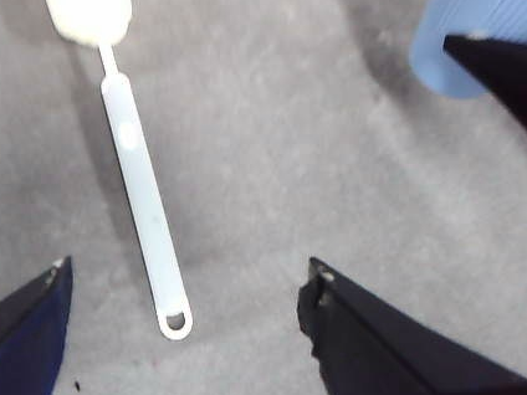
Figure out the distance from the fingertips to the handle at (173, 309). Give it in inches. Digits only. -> 8.0
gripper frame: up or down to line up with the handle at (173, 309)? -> down
